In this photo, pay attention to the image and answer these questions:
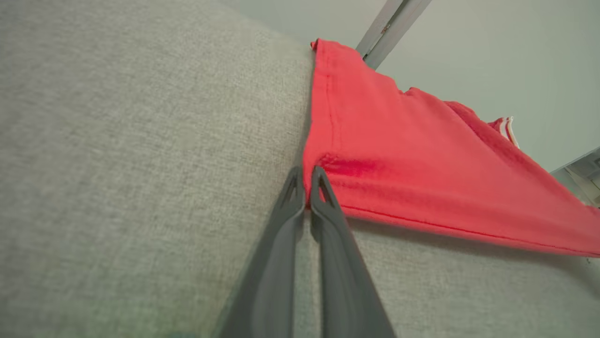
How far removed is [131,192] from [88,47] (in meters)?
0.092

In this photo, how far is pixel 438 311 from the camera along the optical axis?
4.43 inches

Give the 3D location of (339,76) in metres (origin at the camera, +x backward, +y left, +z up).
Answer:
(-0.208, -0.035, 0.077)

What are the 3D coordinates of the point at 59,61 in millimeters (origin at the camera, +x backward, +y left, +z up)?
(-102, 116, 47)

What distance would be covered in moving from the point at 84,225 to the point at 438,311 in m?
0.159

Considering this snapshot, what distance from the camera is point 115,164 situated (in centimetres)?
8.7

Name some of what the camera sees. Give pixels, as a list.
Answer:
- garment (422, 173)

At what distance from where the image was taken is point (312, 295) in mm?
92

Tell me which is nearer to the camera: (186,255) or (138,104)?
(186,255)

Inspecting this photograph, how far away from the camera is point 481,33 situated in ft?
1.637

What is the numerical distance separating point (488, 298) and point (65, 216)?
214 millimetres

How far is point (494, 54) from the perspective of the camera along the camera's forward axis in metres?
0.534

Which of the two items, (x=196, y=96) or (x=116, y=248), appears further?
(x=196, y=96)

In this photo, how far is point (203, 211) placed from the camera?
0.092 meters

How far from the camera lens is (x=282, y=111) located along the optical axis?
0.498 ft

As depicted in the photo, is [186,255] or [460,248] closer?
[186,255]

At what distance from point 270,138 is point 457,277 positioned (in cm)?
13.9

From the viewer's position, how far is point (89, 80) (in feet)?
0.338
